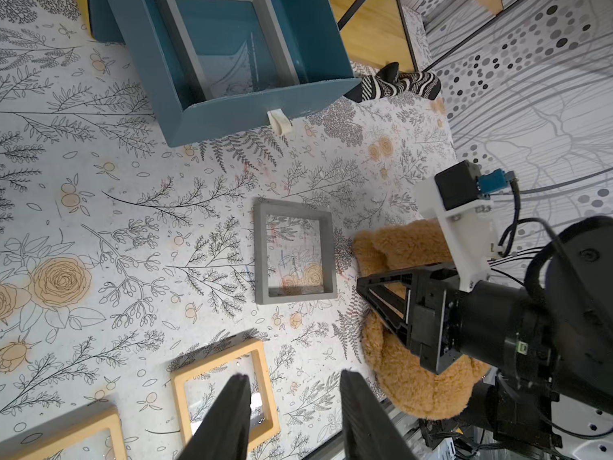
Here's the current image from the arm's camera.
The brown teddy bear vs the grey box @ <266, 206>, closer to tool tip?
the grey box
